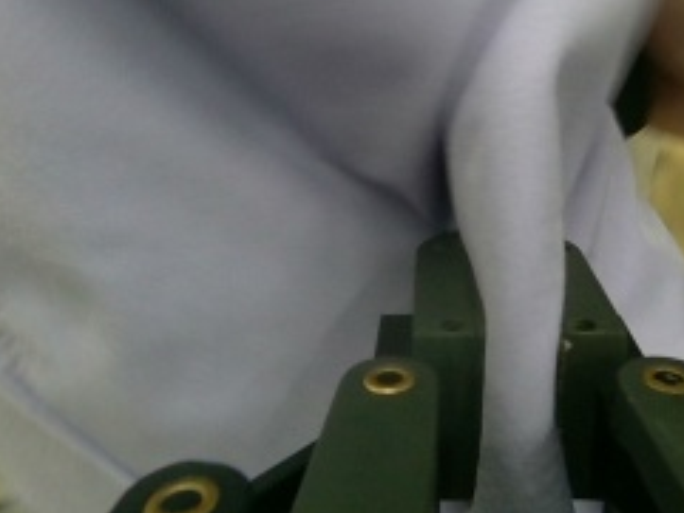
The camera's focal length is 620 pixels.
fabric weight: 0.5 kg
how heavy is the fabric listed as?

0.5 kg

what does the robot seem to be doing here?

it seems to be gripping and handling a piece of fabric.

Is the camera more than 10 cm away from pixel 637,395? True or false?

false

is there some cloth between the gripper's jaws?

yes, a fold of cloth is between the jaws.

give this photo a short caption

gripper pinching pale fabric

